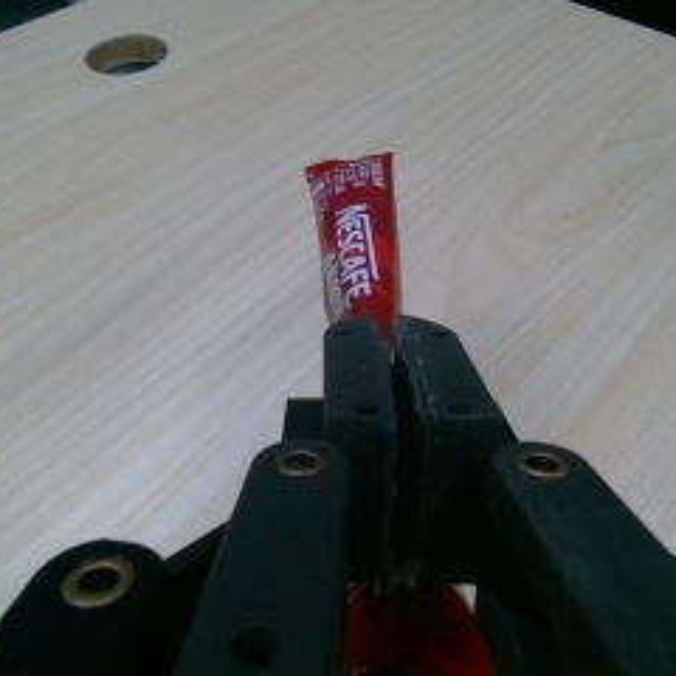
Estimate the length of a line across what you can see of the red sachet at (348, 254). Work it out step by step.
Real span: about 1.8 cm
Edges: (321, 258), (397, 249)
Apparent span = sqrt((397 - 321)^2 + (258 - 249)^2) = 77 px
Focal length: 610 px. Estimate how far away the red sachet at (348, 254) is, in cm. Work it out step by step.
Distance from the camera = focal length * real span / apparent span = 610 * 1.8 / 77 = 14.3 cm
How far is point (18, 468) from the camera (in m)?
0.200
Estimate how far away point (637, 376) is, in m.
0.223
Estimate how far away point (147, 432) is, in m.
0.208
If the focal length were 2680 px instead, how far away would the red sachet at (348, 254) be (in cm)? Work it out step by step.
Distance from the camera = focal length * real span / apparent span = 2680 * 1.8 / 77 = 62.6 cm
